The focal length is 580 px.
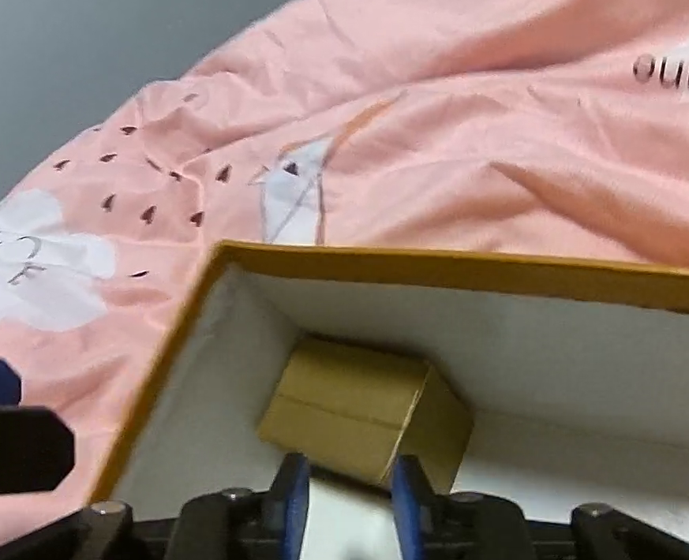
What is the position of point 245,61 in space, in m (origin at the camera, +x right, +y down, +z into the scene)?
(-0.081, -0.182, 0.462)

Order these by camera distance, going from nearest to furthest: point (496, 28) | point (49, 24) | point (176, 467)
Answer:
1. point (176, 467)
2. point (496, 28)
3. point (49, 24)

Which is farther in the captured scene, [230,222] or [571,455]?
[230,222]

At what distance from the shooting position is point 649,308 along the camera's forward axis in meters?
0.127

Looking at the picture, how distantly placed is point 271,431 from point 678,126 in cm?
22.9

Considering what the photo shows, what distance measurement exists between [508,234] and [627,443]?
11.5cm

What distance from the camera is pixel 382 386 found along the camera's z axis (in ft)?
0.653

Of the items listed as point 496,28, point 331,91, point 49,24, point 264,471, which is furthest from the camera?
point 49,24

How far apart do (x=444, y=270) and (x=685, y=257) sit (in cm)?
14.4

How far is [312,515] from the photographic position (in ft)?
0.692

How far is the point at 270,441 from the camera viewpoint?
0.682ft

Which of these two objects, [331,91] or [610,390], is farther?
[331,91]

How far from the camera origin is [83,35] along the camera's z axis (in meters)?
1.171

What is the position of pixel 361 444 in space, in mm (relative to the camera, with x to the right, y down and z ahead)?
(6, 54, 190)

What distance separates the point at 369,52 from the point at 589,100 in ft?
0.536

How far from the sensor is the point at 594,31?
324 millimetres

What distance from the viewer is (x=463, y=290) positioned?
0.155 m

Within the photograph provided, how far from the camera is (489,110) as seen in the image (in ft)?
1.040

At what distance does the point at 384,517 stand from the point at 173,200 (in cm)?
29.7

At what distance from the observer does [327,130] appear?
0.366m

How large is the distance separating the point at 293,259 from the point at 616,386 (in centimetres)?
10.6

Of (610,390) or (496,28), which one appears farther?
(496,28)

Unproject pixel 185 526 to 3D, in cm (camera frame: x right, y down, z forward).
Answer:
(-2.4, 3.6, 8.1)
